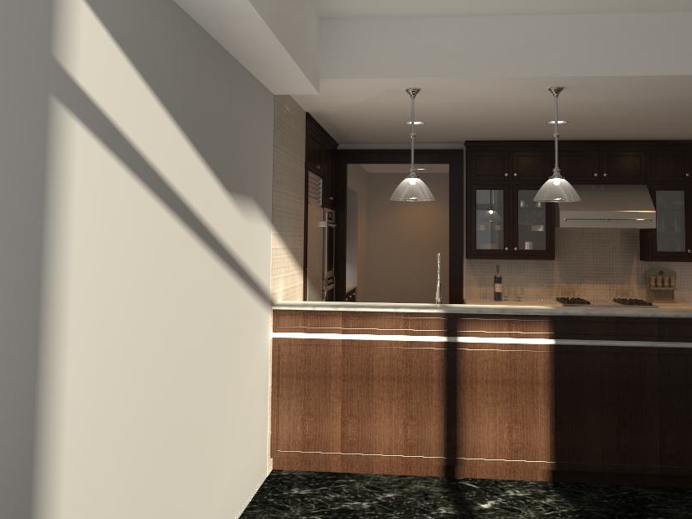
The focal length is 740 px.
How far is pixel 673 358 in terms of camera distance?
4724 millimetres

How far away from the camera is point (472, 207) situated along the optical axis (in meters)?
7.79

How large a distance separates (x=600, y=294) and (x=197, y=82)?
5901mm

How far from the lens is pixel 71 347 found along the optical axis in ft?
7.24

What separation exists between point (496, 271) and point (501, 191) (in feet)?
2.78

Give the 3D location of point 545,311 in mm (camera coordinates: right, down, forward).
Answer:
(1273, 332, 4779)

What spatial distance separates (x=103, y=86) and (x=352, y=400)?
311cm

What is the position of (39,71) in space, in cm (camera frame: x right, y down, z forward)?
(-82, -50, 194)

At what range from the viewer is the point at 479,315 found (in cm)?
484

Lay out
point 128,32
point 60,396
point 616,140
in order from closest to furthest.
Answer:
point 60,396, point 128,32, point 616,140

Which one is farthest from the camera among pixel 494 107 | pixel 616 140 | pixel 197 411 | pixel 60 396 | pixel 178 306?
pixel 616 140

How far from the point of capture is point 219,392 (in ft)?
12.4

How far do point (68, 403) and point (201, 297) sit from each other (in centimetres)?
125

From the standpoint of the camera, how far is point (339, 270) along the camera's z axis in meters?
8.26

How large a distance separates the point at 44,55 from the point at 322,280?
17.8 feet

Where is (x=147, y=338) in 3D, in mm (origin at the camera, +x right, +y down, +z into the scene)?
(-734, 287, 2791)

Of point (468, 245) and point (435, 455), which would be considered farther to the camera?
point (468, 245)

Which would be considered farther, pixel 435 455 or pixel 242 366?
pixel 435 455

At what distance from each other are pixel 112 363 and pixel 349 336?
256cm

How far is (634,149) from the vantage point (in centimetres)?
759

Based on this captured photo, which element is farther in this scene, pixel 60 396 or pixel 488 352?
pixel 488 352

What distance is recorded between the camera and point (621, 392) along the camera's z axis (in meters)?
4.76

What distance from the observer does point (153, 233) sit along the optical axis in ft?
9.21
